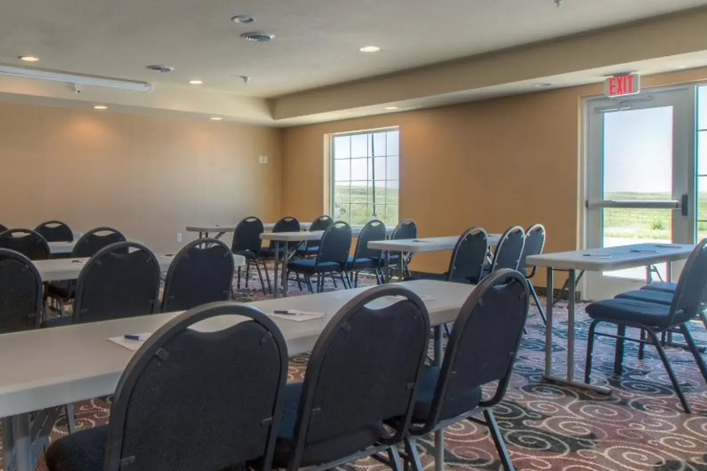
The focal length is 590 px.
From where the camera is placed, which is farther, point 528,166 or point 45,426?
point 528,166

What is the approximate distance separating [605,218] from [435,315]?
5192mm

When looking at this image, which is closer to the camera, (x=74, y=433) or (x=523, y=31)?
(x=74, y=433)

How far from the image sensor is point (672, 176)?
6102mm

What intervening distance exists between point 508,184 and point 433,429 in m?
5.85

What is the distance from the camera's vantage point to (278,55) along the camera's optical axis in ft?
20.7

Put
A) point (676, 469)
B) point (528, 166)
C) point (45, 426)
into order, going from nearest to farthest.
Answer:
point (45, 426) < point (676, 469) < point (528, 166)

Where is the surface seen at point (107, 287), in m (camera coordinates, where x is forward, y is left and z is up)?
(2.65, 1.15, -0.24)

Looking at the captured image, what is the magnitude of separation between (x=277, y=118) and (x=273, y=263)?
2.29 metres

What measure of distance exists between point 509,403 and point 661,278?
3331 mm

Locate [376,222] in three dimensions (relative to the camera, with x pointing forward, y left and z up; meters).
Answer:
(6.66, -0.22, 0.16)

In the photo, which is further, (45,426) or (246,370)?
(45,426)

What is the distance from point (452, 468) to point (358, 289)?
835 mm

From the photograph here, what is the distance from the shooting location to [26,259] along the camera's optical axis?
7.66 feet

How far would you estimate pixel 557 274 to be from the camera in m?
7.42

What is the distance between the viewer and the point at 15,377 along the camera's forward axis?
119 cm

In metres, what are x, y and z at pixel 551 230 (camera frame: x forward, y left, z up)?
(6.93, -2.16, 0.08)

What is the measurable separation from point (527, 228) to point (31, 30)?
5.60 m

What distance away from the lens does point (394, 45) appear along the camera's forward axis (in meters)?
6.01

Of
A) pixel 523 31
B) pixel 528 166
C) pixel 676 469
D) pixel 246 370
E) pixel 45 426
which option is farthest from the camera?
pixel 528 166

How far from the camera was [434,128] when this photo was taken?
804cm

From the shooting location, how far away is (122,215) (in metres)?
8.28

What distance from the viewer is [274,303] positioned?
2.11m
